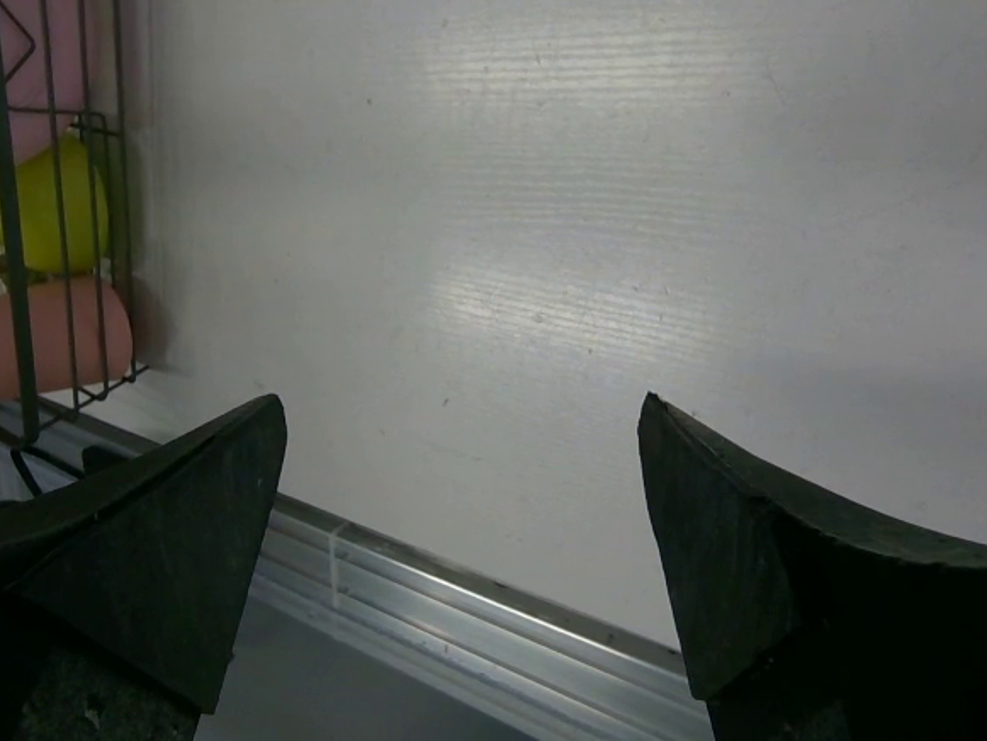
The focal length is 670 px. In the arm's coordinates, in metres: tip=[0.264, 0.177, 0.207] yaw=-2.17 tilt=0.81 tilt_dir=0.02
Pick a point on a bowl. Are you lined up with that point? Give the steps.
Bowl: at (45, 206)
Going straight down, the gripper lands at: (694, 281)
Gap right in the image ≈ -0.423 m
Gap up in the image ≈ 0.027 m
Image right, in the arm's axes = (cos(yaw), sin(yaw)) = (cos(-2.17), sin(-2.17)) = (-0.564, -0.826)
Image up, in the arm's axes = (-sin(yaw), cos(yaw)) = (0.826, -0.564)
Move = gap right * image right + gap up * image up = -0.423 * (-0.564, -0.826) + 0.027 * (0.826, -0.564) = (0.261, 0.334) m
Goal = tip + move = (0.264, 0.177) + (0.261, 0.334) = (0.525, 0.511) m
Length of the move = sqrt(0.261^2 + 0.334^2) = 0.424 m
Lined up (within 0.02 m)? 0.424 >= 0.02, so no
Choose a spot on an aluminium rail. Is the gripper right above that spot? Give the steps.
Aluminium rail: at (486, 614)
Going straight down, the gripper lands at: (694, 281)
Gap right in the image ≈ -0.113 m
Gap up in the image ≈ -0.224 m
Image right, in the arm's axes = (cos(yaw), sin(yaw)) = (cos(-2.17), sin(-2.17)) = (-0.564, -0.826)
Image up, in the arm's axes = (-sin(yaw), cos(yaw)) = (0.826, -0.564)
Move = gap right * image right + gap up * image up = -0.113 * (-0.564, -0.826) + (-0.224) * (0.826, -0.564) = (-0.121, 0.220) m
Goal = tip + move = (0.264, 0.177) + (-0.121, 0.220) = (0.143, 0.397) m
Length of the move = sqrt((-0.121)^2 + 0.220^2) = 0.251 m
Lined up (within 0.02 m)? 0.251 >= 0.02, so no
